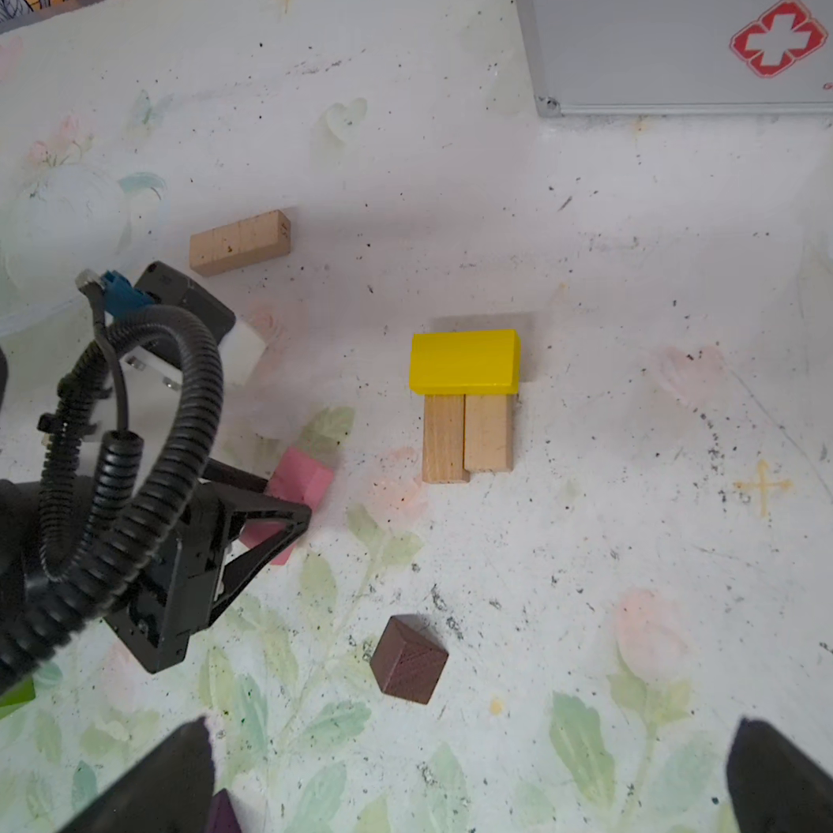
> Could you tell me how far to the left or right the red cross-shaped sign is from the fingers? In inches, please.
Right by 5.9 inches
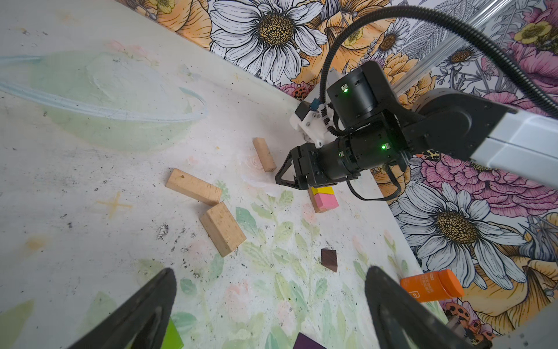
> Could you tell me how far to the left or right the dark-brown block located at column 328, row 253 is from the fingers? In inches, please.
Right by 4.5 inches
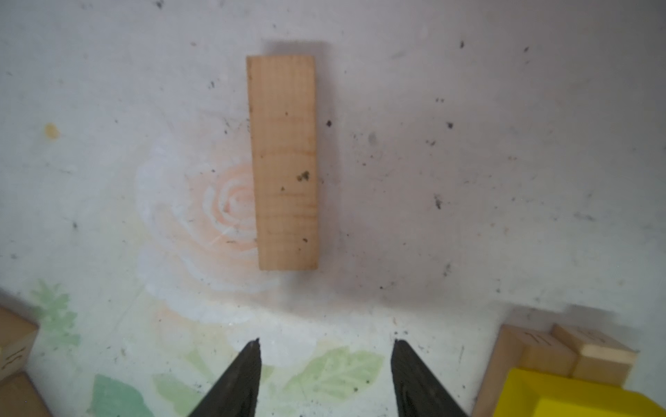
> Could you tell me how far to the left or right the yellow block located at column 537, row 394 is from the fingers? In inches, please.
Right by 3.3 inches
